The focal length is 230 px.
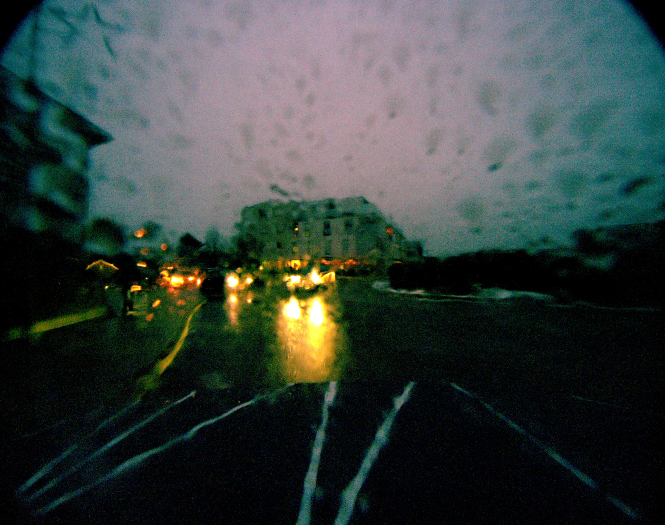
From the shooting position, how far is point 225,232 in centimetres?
3979

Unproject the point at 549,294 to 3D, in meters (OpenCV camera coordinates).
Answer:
(7.61, 1.03, 8.25)

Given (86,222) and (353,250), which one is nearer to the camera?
(86,222)

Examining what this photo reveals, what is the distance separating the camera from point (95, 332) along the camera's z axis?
18.1ft

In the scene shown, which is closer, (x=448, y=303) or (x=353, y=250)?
(x=448, y=303)

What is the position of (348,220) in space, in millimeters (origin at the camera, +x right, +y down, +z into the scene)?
(2316, -6850, 35996)

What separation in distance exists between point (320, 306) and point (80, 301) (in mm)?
6813

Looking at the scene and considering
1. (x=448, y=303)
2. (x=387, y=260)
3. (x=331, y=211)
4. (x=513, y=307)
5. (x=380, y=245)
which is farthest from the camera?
(x=387, y=260)

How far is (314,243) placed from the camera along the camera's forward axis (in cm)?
3868

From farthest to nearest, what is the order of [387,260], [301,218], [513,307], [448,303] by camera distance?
1. [387,260]
2. [301,218]
3. [448,303]
4. [513,307]

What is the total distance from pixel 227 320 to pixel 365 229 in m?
29.5

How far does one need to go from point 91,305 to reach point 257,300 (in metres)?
6.20

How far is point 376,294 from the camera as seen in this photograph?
12.1 metres

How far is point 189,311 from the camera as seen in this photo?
827 cm

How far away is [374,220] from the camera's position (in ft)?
122

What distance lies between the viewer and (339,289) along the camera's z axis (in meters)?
15.4

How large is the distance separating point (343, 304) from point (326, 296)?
2.88 m

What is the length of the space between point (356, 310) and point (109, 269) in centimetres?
795

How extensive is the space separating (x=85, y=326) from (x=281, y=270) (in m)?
27.1

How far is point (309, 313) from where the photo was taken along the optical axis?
26.6 feet

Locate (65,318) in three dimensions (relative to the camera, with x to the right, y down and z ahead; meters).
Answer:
(-6.00, 1.19, 5.22)

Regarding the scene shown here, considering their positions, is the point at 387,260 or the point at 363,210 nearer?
the point at 363,210

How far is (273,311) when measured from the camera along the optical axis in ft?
28.6
